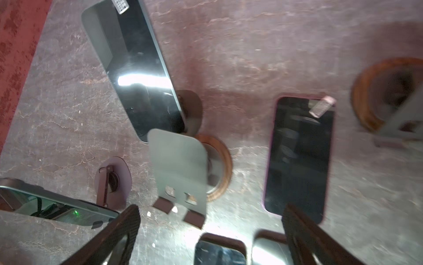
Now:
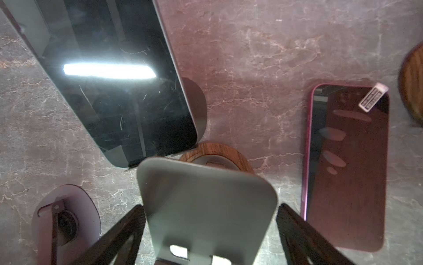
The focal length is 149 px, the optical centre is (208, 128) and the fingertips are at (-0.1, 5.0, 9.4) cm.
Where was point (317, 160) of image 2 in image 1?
[275, 152]
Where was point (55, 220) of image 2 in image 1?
[107, 176]
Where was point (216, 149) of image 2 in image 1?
[205, 139]
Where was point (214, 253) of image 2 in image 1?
[186, 191]
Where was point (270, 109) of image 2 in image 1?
[246, 113]
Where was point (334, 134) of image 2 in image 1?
[290, 133]
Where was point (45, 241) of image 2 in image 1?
[102, 186]
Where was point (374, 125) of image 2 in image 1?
[321, 128]
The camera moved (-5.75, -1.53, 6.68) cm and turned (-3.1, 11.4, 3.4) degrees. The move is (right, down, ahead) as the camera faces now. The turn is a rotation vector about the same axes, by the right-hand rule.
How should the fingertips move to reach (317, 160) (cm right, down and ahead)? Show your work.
Same point in image 1: (275, 152)
Lens distortion: small
With the camera's turn undone = (275, 152) rotated by (3.1, -11.4, -3.4) degrees = (243, 140)
Parallax in x = 243 − 317 = -74 px
Pixels from centre = 243 − 208 = 35 px
Depth = (focal length × move right − pixels from centre × move ahead) / parallax = (149 × (-5.75) − 35 × 6.68) / (-74) = (-856.75 − 233.8) / (-74) = -1090.55 / (-74) = 14.7 cm
Right of the camera ≈ 10.7 cm
Down from the camera ≈ 3.0 cm
Offset = (right, down, depth) − fingertips = (10.7, 3.0, 14.7) − (-0.1, 5.0, 9.4) = (10.8, -2.0, 5.3) cm
Between the fingers? no
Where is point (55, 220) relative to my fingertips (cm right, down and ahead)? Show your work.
Same point in image 1: (107, 176)
Lens distortion: small
With the camera's turn undone = (107, 176) rotated by (3.1, -11.4, -3.4) degrees = (62, 183)
Parallax in y = 183 − 220 = -37 px
Pixels from centre = 183 − 128 = 55 px
Depth = (focal length × move down − pixels from centre × move ahead) / parallax = (149 × (-1.53) − 55 × 6.68) / (-37) = (-227.97 − 367.4) / (-37) = -595.37 / (-37) = 16.1 cm
Right of the camera ≈ -16.6 cm
Down from the camera ≈ 9.3 cm
Offset = (right, down, depth) − fingertips = (-16.6, 9.3, 16.1) − (-0.1, 5.0, 9.4) = (-16.5, 4.3, 6.7) cm
Between the fingers? no
